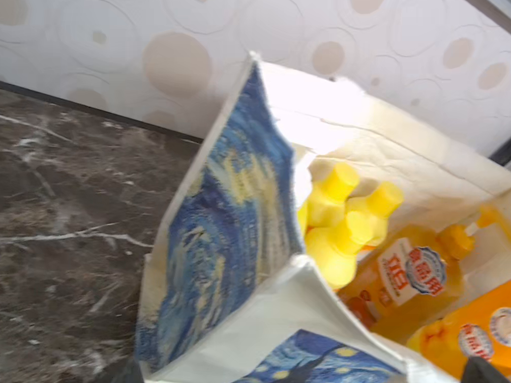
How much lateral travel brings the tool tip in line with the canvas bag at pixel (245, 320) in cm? 3.4 centimetres left
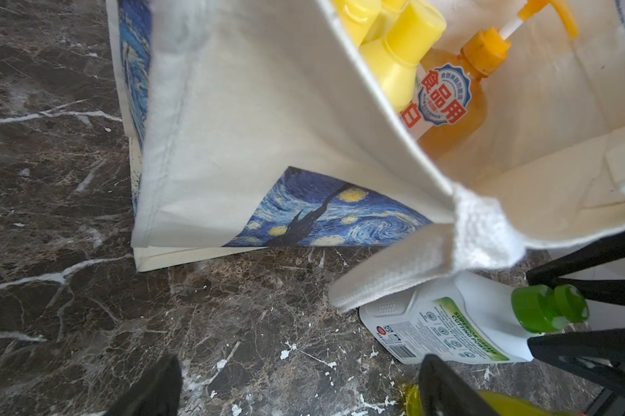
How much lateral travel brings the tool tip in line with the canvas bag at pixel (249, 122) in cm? 1.6 centimetres left
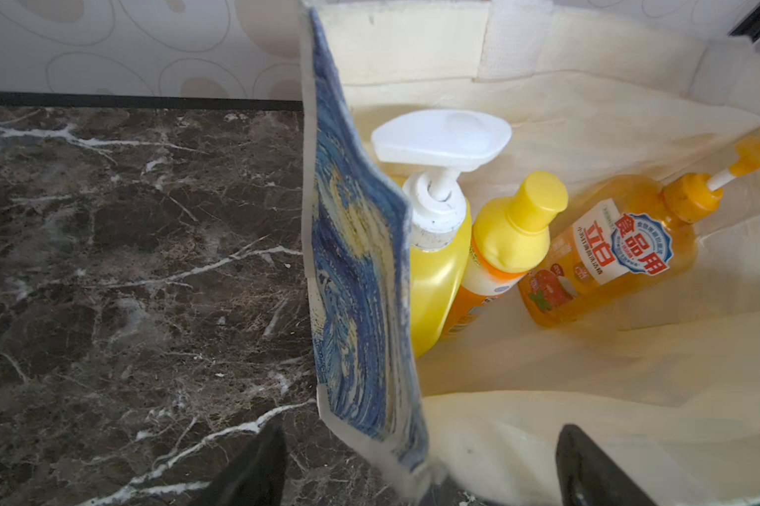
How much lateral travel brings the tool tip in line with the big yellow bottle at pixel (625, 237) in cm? 18.0 centimetres right
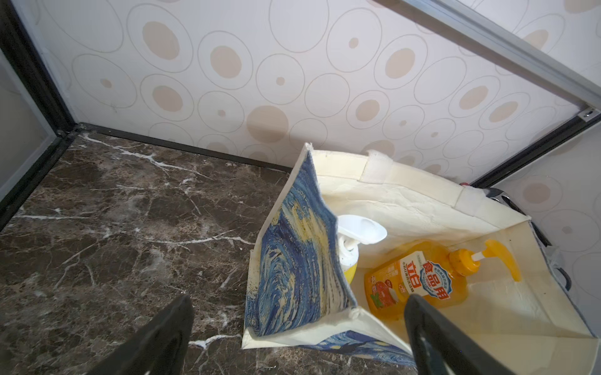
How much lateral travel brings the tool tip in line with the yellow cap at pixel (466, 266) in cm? 25.2 centimetres right
